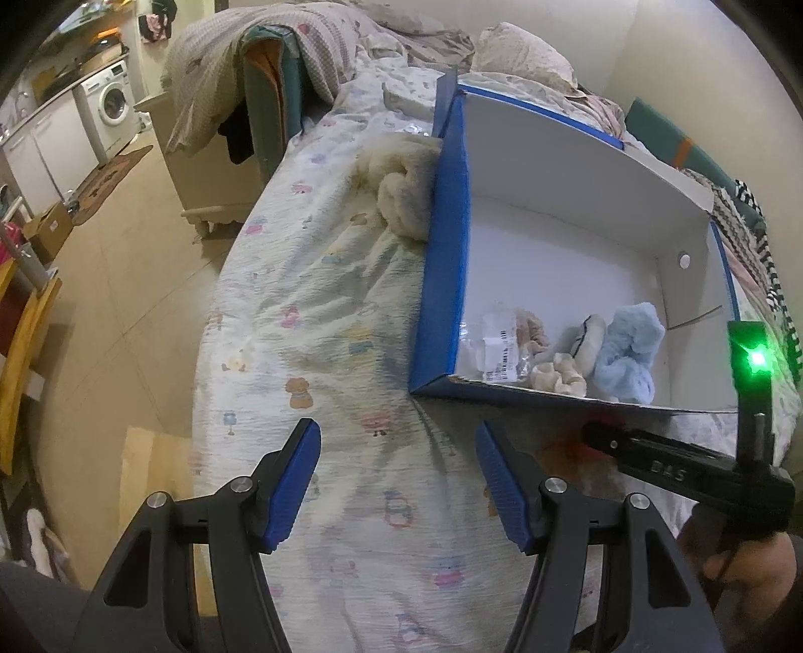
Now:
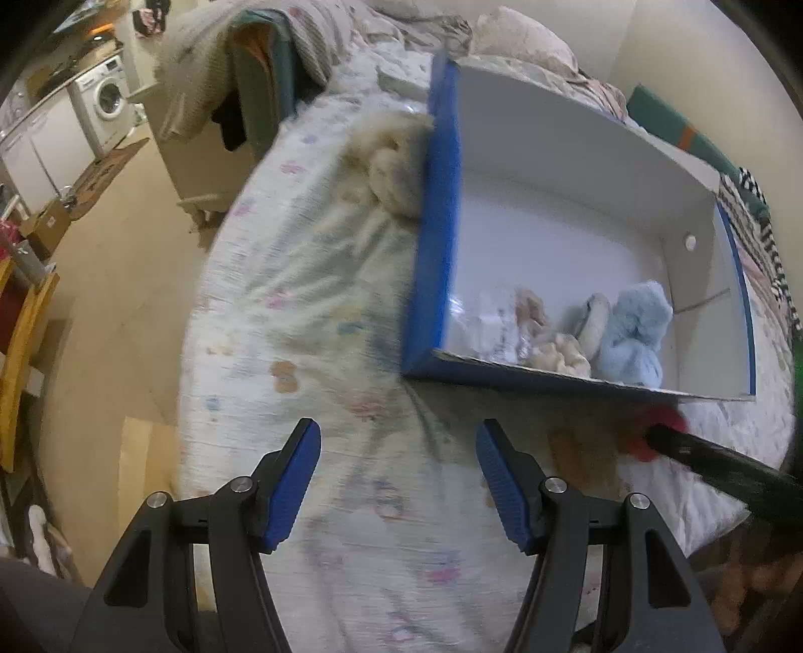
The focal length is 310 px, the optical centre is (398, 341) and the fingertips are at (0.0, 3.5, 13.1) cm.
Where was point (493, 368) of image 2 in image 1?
[497, 390]
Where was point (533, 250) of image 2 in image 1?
[533, 273]
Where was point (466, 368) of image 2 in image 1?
[473, 389]
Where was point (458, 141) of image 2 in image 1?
[467, 174]
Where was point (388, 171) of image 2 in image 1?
[396, 195]
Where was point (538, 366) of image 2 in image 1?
[537, 385]
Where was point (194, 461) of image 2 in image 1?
[211, 472]
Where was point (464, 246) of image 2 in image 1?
[472, 272]
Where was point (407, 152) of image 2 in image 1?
[415, 177]
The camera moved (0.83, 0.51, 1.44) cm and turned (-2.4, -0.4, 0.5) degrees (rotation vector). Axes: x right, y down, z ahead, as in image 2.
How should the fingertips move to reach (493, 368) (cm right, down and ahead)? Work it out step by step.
In image 1: (497, 390)
Lens distortion: small
Corrected for the turn = (497, 390) rotated by (2.4, 0.4, -0.5) degrees = (499, 376)
Shift in y = 376 - 368 = 8 px, too small to triangulate
Estimated depth ~ 12.6 cm
Right of the camera = (x - centre x) * depth / focal length = (493 - 398) * 12.6 / 310 = 3.9 cm
Down from the camera = (y - centre y) * depth / focal length = (368 - 341) * 12.6 / 310 = 1.1 cm
From the fingertips = (right, down, depth) - fingertips = (3.9, 1.1, 12.6) - (0.0, 3.5, 13.1) = (3.9, -2.4, -0.5) cm
Between the fingers? no
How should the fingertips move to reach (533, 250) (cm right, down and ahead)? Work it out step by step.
In image 1: (533, 273)
Lens distortion: too large to triangulate
Estimated depth ~ 26.6 cm
Right of the camera ~ 12.9 cm
Down from the camera ~ -8.7 cm
From the fingertips = (right, down, depth) - fingertips = (12.9, -8.7, 26.6) - (0.0, 3.5, 13.1) = (12.9, -12.2, 13.5) cm
Between the fingers? no
